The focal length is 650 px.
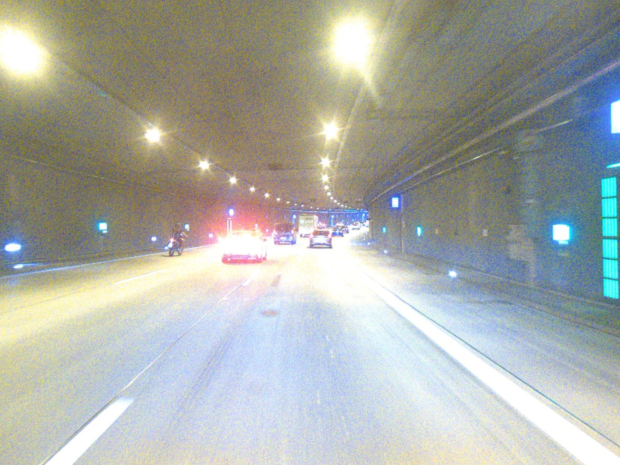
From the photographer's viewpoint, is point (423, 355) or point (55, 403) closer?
point (55, 403)

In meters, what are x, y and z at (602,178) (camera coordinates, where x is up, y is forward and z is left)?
(0.97, 12.38, -5.59)

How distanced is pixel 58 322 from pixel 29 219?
619 inches

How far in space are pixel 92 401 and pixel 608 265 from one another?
1003 centimetres

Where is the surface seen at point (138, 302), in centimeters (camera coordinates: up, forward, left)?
(-135, 1323, 352)

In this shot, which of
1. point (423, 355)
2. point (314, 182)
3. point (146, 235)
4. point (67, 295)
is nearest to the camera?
point (423, 355)

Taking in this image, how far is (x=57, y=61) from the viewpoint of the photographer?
13.5 metres

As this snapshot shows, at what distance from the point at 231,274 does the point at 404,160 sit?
55.0ft

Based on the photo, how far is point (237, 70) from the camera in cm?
1527

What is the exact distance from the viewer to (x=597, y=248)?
12.6 m

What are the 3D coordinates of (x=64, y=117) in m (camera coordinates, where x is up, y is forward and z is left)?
(3.53, 20.83, 7.92)

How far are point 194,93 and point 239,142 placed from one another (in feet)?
32.3

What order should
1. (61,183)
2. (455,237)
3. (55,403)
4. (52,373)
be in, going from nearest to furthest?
1. (55,403)
2. (52,373)
3. (455,237)
4. (61,183)

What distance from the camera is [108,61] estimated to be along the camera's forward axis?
1417 centimetres

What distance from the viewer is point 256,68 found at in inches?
594

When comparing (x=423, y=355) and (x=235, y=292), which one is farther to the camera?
(x=235, y=292)

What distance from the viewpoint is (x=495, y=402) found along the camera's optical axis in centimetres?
594

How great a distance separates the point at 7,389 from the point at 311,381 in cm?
286

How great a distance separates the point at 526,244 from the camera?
54.9 ft

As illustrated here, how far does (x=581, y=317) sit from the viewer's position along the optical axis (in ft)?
36.7

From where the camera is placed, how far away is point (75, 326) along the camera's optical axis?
9.78 meters

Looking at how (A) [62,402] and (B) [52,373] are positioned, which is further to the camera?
(B) [52,373]

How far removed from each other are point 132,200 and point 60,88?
22.1 meters
